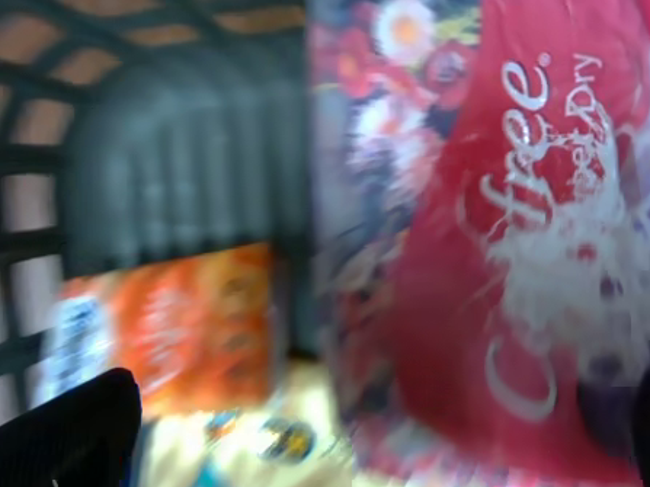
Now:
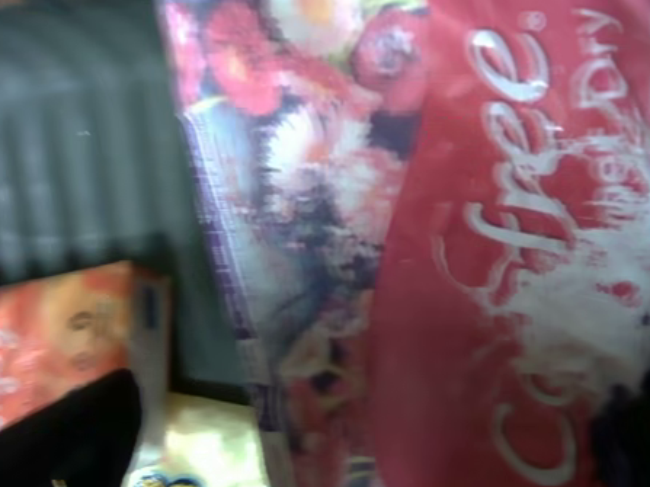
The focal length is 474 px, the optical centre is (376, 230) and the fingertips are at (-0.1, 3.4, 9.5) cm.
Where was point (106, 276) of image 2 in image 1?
[251, 252]
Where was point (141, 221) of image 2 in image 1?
[265, 216]
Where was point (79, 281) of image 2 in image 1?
[230, 255]
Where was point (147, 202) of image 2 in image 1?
[271, 201]
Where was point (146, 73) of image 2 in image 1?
[277, 94]
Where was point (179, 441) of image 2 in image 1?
[294, 394]
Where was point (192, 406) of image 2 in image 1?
[304, 367]
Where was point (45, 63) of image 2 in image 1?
[199, 85]
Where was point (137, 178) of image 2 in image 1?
[264, 179]
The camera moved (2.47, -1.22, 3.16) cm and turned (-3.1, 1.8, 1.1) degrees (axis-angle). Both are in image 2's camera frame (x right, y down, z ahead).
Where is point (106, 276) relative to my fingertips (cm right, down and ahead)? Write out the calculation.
Same point in image 1: (251, 252)
Lens distortion: small
Corrected for the turn = (251, 252) rotated by (3.1, -1.8, -1.1) degrees = (235, 229)
Disparity in x = 235 − 106 = 129 px
Pixels from centre = 235 − 376 = -141 px
Depth = (focal length × move right − pixels from centre × move ahead) / disparity = (474 × 2.47 − (-141) × 3.16) / 129 = (1170.78 − (-445.56)) / 129 = 1616.34 / 129 = 12.5 cm
Right of the camera = (x − centre x) × depth / focal length = (106 − 376) × 12.5 / 474 = -7.1 cm
Down from the camera = (y − centre y) × depth / focal length = (276 − 230) × 12.5 / 474 = 1.2 cm
From the fingertips = (right, down, depth) − fingertips = (-7.1, 1.2, 12.5) − (-0.1, 3.4, 9.5) = (-7.0, -2.2, 3.0) cm
Between the fingers? no
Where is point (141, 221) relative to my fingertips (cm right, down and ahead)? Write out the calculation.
Same point in image 1: (265, 216)
Lens distortion: small
Corrected for the turn = (265, 216) rotated by (3.1, -1.8, -1.1) degrees = (248, 192)
Disparity in x = 248 − 141 = 107 px
Pixels from centre = 248 − 376 = -128 px
Depth = (focal length × move right − pixels from centre × move ahead) / disparity = (474 × 2.47 − (-128) × 3.16) / 107 = (1170.78 − (-404.48)) / 107 = 1575.26 / 107 = 14.7 cm
Right of the camera = (x − centre x) × depth / focal length = (141 − 376) × 14.7 / 474 = -7.3 cm
Down from the camera = (y − centre y) × depth / focal length = (221 − 230) × 14.7 / 474 = -0.3 cm
From the fingertips = (right, down, depth) − fingertips = (-7.3, -0.3, 14.7) − (-0.1, 3.4, 9.5) = (-7.2, -3.7, 5.2) cm
Between the fingers? no
